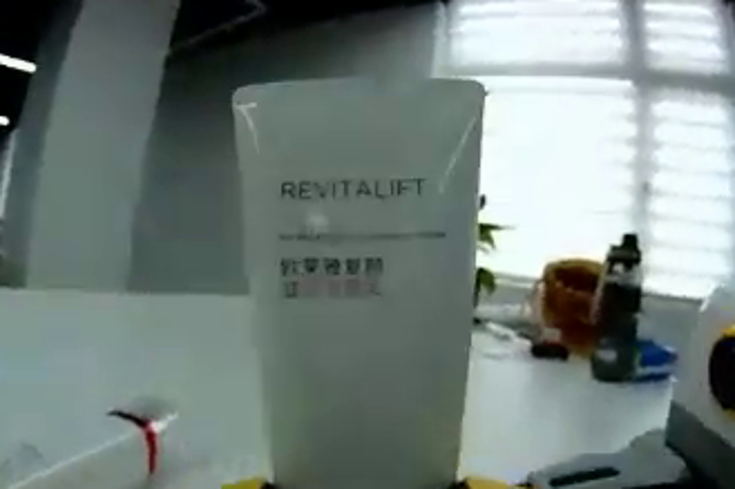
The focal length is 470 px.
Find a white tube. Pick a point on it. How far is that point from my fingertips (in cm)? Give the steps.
Where the fingertips would meet: pixel (342, 450), depth ≈ 12.4 cm
White tube: pixel (356, 166), depth ≈ 7.8 cm
Forward = object depth − fingertip depth = 7.8 − 12.4 = -4.6 cm
Right of the fingertips ≈ 0.3 cm
Down from the fingertips ≈ -6.7 cm
Straight-line distance = √(forward² + right² + down²) = √((-4.6)² + 0.3² + (-6.7)²) = 8.1 cm
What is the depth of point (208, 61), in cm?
353.5
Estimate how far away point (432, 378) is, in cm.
8.6
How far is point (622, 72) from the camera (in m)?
1.985
